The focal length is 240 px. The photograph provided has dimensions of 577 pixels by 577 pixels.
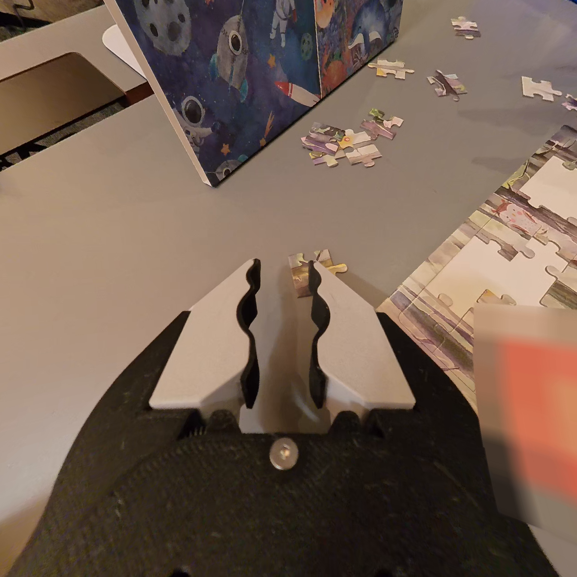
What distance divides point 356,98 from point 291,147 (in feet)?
0.322

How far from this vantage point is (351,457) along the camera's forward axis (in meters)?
0.050

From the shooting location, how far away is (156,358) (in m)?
0.075

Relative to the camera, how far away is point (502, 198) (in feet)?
0.682

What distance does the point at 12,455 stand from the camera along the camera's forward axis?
0.434ft

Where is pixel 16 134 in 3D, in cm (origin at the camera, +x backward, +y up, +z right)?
(-21.6, 13.7, -24.3)

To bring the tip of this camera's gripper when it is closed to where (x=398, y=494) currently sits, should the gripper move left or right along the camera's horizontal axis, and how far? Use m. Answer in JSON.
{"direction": "right", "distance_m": 0.020}

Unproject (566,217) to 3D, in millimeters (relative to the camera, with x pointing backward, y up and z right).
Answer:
(-202, 59, 231)

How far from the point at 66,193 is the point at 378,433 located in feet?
0.881

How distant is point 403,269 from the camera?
0.181m

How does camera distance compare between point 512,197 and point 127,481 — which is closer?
point 127,481

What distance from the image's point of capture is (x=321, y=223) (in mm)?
194

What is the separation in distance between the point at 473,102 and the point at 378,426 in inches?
13.53

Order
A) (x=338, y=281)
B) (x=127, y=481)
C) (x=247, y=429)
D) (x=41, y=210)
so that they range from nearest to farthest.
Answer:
1. (x=127, y=481)
2. (x=338, y=281)
3. (x=247, y=429)
4. (x=41, y=210)

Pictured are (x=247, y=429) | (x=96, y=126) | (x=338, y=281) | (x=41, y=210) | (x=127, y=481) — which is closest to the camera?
(x=127, y=481)

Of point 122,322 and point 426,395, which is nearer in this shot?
point 426,395

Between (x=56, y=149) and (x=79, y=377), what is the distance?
0.660 feet

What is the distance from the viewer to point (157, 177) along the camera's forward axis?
0.672ft

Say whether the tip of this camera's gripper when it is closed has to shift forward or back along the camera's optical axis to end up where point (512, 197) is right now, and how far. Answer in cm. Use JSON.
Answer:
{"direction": "forward", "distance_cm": 5.6}

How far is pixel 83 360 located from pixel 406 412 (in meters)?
0.182

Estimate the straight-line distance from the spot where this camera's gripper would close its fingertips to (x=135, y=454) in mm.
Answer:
117

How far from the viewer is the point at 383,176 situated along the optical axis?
21.3 cm

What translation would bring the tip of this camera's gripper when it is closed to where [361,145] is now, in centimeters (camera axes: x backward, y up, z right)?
(-7.3, 12.0, 6.8)

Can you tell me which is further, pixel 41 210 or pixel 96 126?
pixel 96 126

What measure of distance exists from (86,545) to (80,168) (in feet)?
0.860

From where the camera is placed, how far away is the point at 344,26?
22.3 cm

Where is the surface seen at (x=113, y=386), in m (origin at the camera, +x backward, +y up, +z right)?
(-0.067, -0.027, -0.049)
